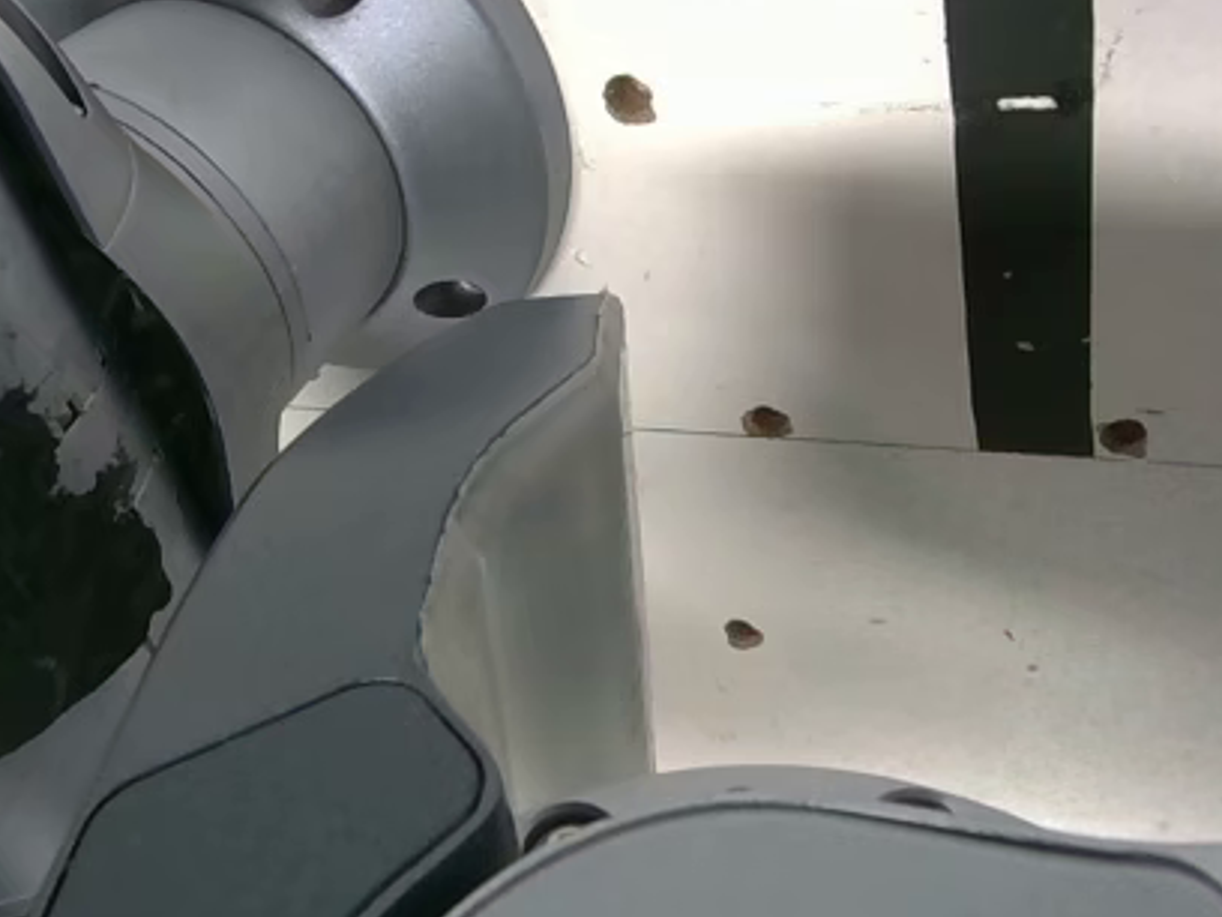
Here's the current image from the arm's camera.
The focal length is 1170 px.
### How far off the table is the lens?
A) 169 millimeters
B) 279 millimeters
A) 169 millimeters

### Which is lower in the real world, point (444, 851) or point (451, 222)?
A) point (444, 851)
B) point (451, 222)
B) point (451, 222)

